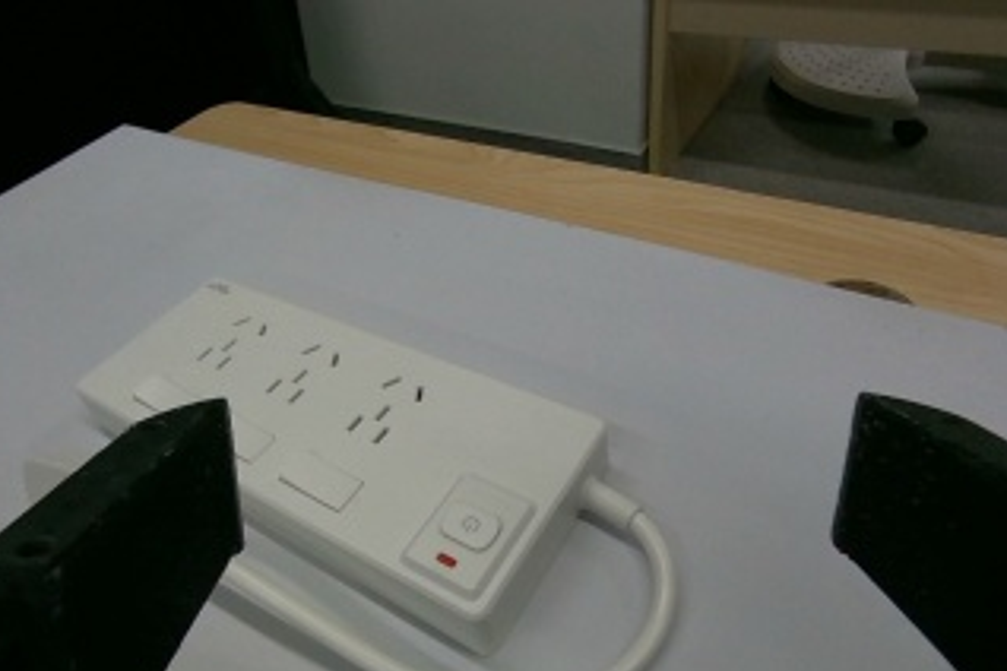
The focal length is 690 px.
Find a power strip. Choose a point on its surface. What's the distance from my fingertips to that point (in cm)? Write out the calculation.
Where the fingertips would meet: pixel (531, 419), depth ≈ 11.2 cm
Power strip: pixel (416, 466), depth ≈ 23.9 cm
Forward = object depth - fingertip depth = 23.9 - 11.2 = 12.7 cm
Right of the fingertips ≈ -3.0 cm
Down from the fingertips ≈ 2.4 cm
Total distance = √(forward² + right² + down²) = √(12.7² + (-3.0)² + 2.4²) = 13.3 cm
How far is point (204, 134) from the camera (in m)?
0.57
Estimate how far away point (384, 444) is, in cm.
24.8
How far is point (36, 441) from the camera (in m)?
0.31
